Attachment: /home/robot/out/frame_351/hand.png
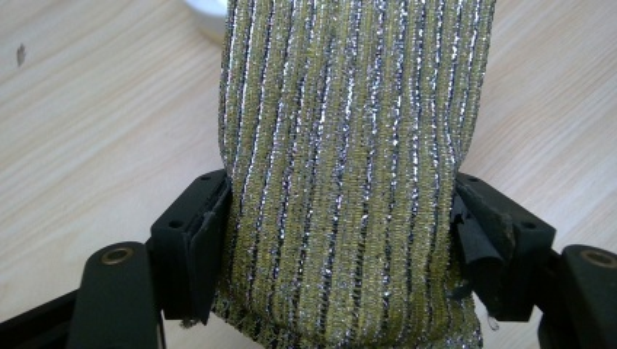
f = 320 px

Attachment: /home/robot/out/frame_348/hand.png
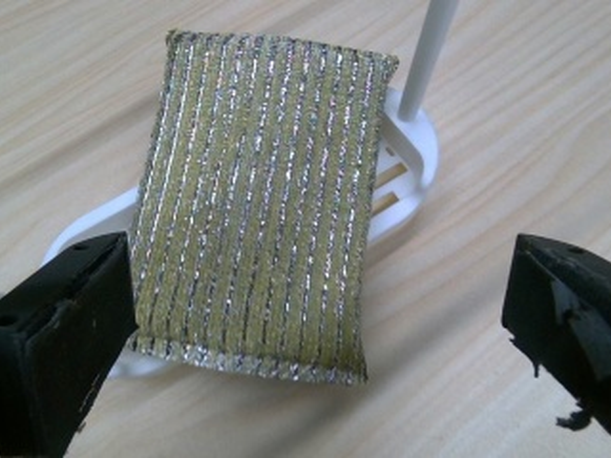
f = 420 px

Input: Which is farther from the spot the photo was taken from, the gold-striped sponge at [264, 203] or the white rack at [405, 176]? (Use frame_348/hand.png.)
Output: white rack
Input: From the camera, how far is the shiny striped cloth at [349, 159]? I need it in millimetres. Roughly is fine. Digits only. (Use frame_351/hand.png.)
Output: 79
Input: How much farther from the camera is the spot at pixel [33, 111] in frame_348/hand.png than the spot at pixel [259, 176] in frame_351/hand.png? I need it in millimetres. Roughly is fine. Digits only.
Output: 119
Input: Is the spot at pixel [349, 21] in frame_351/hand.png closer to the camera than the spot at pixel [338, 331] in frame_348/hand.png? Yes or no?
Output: yes
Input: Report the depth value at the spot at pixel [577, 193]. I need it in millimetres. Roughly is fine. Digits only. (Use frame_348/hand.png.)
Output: 185
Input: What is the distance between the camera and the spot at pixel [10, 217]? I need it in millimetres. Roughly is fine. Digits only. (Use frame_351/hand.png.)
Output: 167
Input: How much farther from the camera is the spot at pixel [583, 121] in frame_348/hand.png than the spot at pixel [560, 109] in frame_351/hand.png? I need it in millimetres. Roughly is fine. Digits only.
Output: 34
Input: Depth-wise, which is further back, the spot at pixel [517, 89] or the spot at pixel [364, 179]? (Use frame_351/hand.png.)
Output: spot at pixel [517, 89]
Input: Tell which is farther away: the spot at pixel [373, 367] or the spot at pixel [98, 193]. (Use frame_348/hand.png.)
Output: spot at pixel [98, 193]
